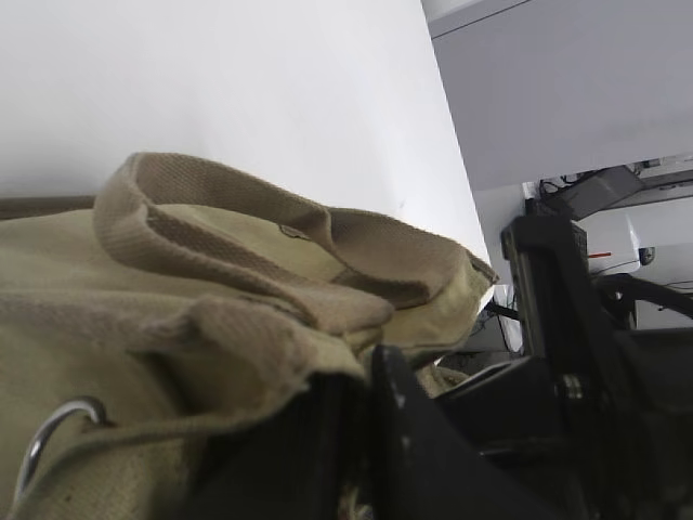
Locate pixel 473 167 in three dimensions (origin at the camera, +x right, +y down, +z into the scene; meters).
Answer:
(0.352, -0.208, 1.478)

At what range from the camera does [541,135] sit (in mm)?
1365

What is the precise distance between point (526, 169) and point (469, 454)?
1430 mm

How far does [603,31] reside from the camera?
122.2 cm

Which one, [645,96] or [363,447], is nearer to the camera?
[363,447]

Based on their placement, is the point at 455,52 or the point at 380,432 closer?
the point at 380,432

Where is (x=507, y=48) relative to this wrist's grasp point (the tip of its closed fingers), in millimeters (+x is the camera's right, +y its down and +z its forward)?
(400, -522, 1224)

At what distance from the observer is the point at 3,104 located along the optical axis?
0.239 metres

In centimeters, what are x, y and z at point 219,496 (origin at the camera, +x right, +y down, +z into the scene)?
(-1.5, 3.0, 6.4)

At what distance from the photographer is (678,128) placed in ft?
3.955

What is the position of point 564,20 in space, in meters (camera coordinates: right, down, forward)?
(0.510, -0.520, 1.258)

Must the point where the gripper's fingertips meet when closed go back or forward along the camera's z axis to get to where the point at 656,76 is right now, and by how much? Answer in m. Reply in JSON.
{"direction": "forward", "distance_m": 1.075}

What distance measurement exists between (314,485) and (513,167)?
4.760ft

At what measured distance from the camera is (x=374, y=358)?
10.8 cm

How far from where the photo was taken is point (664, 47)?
1171 millimetres

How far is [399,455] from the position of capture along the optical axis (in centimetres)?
7.6

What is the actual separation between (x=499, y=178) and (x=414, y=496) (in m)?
1.464

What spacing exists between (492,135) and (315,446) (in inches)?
56.67

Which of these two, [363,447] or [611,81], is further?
[611,81]

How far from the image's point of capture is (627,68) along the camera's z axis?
3.997 feet

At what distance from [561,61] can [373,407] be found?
1374 mm

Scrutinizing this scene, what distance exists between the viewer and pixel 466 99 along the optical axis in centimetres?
143.0

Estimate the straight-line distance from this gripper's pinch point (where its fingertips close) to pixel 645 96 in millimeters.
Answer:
1339
